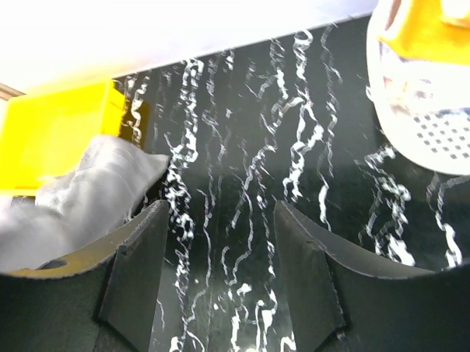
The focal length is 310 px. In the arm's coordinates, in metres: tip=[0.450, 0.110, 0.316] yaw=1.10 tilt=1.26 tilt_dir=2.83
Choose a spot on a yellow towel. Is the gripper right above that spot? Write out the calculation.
Yellow towel: at (422, 33)
Where the gripper would land: (326, 251)
Error right in the image ≈ 0.137 m
Error up in the image ≈ 0.191 m
Image right, in the arm's axes = (cos(yaw), sin(yaw)) = (cos(1.10), sin(1.10)) = (0.454, 0.891)
Image up, in the arm's axes = (-sin(yaw), cos(yaw)) = (-0.891, 0.454)
Move = error right · image right + error up · image up = 0.137 · (0.454, 0.891) + 0.191 · (-0.891, 0.454) = (-0.108, 0.209) m
Target = tip + move = (0.450, 0.110) + (-0.108, 0.209) = (0.342, 0.319) m
Length of the move = √((-0.108)² + 0.209²) = 0.235 m
Lined up (within 0.02 m)? 0.235 ≥ 0.02, so no
